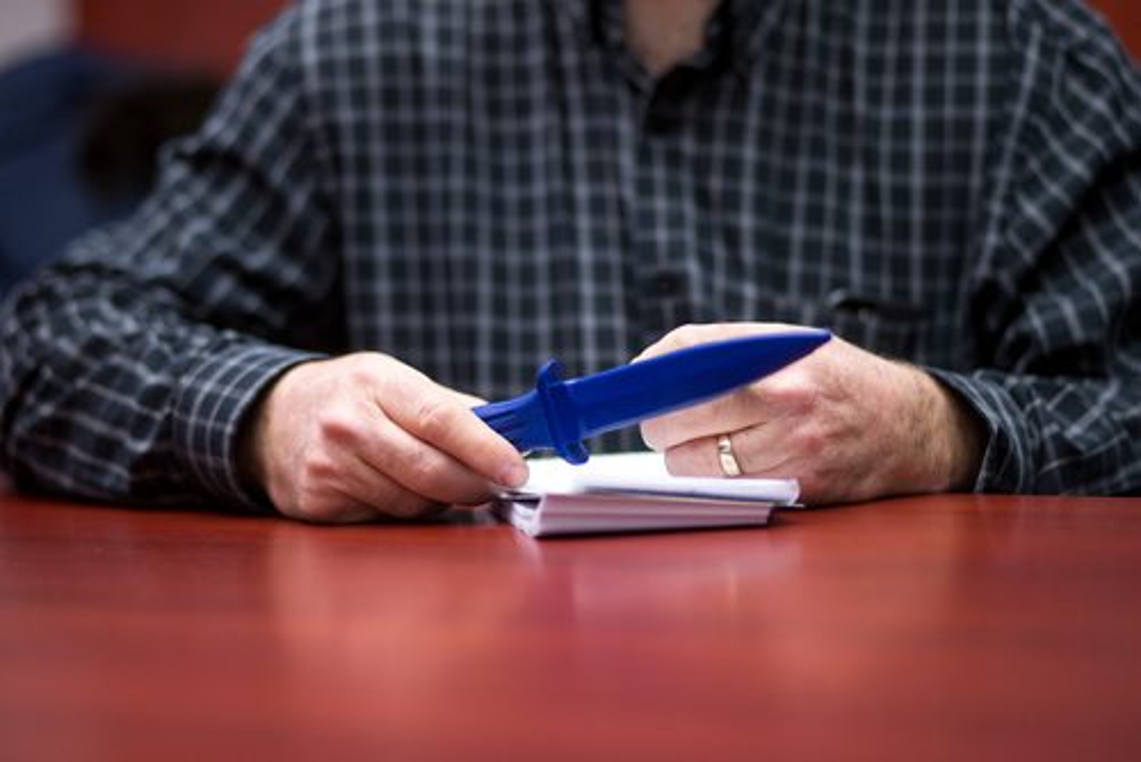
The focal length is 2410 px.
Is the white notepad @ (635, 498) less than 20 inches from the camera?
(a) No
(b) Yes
a
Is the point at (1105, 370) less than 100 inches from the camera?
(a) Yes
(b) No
a
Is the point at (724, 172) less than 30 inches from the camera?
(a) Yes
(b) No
b
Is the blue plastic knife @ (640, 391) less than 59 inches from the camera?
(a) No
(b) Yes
b
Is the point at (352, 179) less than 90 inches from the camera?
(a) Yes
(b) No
a
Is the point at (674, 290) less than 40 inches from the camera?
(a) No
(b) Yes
a
